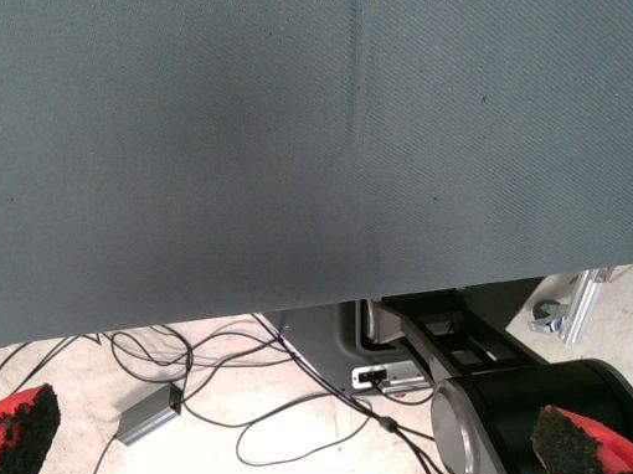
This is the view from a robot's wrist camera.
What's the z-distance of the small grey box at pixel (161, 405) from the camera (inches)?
53.2 in
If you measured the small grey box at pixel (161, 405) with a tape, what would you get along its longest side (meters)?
0.217 m
